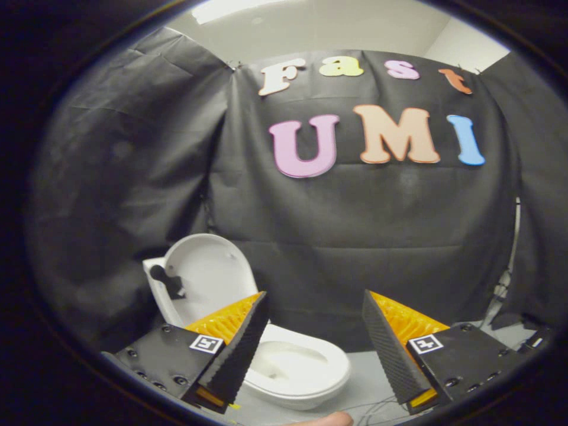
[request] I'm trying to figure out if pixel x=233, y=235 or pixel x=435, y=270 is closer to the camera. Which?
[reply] pixel x=435, y=270
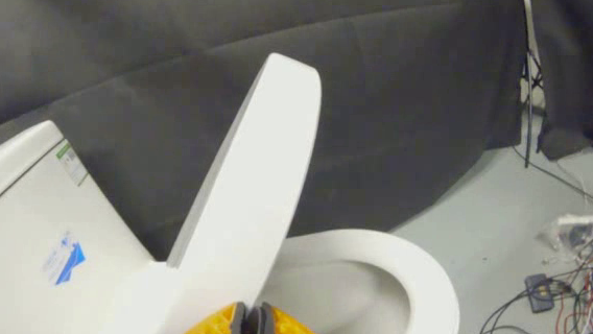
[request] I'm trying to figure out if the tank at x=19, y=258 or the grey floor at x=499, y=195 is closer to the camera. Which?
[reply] the tank
